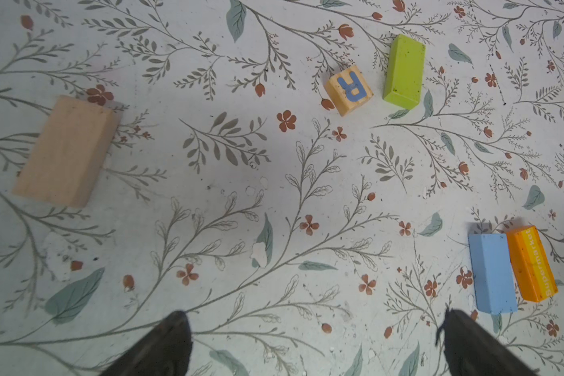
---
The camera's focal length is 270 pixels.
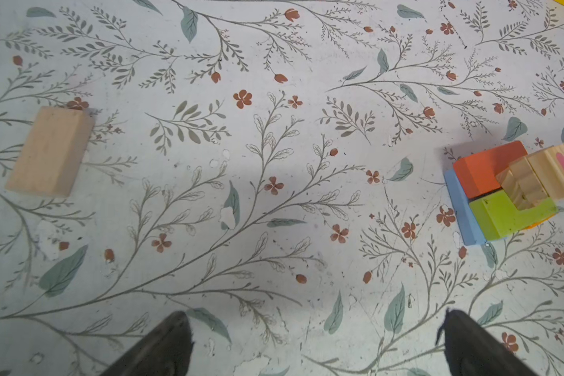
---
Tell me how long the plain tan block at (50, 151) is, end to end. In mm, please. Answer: I'd guess 61 mm.
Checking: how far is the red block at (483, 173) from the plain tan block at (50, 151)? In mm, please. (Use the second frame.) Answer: About 315 mm.
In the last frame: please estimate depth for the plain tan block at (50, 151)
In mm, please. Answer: Depth: 186 mm.
